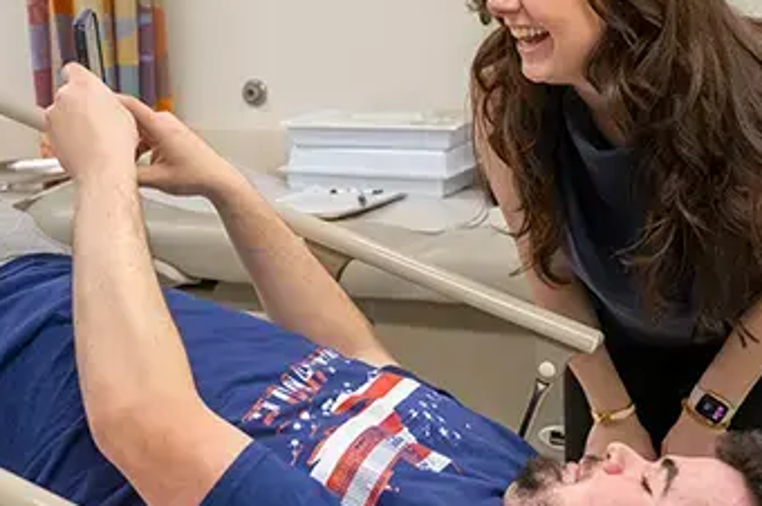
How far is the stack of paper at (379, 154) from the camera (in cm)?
293.8
